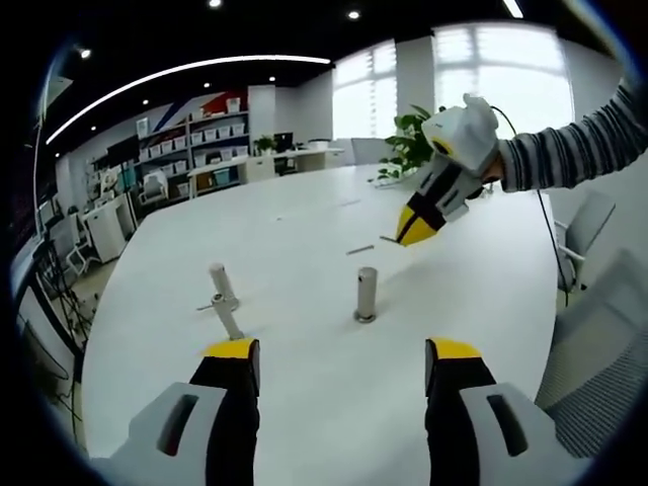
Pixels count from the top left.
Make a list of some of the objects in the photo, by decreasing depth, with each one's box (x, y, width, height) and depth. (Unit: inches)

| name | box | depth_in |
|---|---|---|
| white storage bin | [220, 148, 13, 13] | 163.5 |
| white storage bin | [232, 124, 13, 12] | 160.6 |
| white storage bin | [218, 126, 13, 13] | 153.3 |
| white storage bin | [226, 97, 15, 16] | 149.1 |
| white storage bin | [205, 129, 12, 13] | 147.1 |
| white storage bin | [174, 160, 13, 14] | 144.5 |
| white storage bin | [174, 136, 12, 14] | 135.2 |
| green potted plant | [254, 136, 22, 19] | 115.9 |
| green potted plant | [377, 105, 56, 75] | 30.0 |
| silver metal cylinder | [209, 263, 30, 48] | 9.2 |
| silver metal cylinder | [353, 267, 25, 56] | 9.1 |
| silver metal cylinder | [212, 294, 33, 46] | 7.2 |

